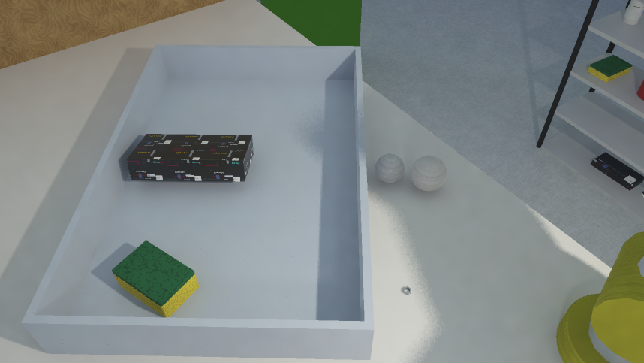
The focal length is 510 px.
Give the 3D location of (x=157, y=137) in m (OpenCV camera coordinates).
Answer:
(-0.275, -0.074, 0.858)

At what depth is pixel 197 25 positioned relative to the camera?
1.203 m

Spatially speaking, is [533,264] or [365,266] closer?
[365,266]

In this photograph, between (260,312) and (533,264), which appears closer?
(260,312)

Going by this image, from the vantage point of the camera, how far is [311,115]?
95.8 cm

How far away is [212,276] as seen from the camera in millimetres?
709

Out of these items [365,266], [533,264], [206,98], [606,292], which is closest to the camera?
[606,292]

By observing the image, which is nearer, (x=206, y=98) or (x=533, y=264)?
(x=533, y=264)

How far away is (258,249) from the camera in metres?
0.740

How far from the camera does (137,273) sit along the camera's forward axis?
668 mm

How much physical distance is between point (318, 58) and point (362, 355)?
1.953 feet

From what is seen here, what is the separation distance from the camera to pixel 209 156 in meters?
0.796

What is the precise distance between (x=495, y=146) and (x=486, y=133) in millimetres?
76

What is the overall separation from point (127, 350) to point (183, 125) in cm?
44.3

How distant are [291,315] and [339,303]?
2.57 inches

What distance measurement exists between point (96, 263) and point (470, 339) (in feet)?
1.708

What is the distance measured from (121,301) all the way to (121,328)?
0.105m

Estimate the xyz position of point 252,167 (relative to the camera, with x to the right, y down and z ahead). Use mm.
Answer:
(-117, -23, 860)

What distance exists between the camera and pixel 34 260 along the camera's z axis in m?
0.735

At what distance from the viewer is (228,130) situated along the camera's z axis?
3.050 feet

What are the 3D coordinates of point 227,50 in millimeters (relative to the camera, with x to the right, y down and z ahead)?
(-185, -254, 996)

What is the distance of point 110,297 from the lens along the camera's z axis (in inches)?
27.04

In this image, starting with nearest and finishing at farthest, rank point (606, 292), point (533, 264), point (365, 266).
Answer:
1. point (606, 292)
2. point (365, 266)
3. point (533, 264)
